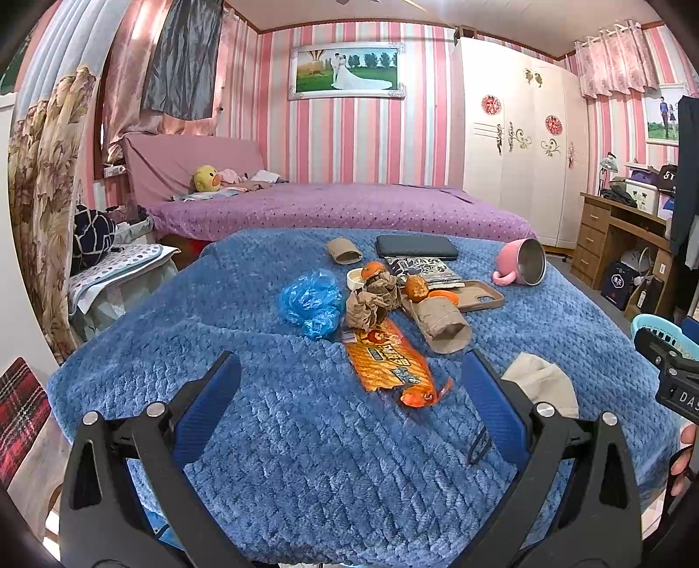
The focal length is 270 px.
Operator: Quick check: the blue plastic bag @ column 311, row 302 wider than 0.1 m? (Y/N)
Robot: N
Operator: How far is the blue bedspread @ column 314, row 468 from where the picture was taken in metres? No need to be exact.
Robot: 0.14 m
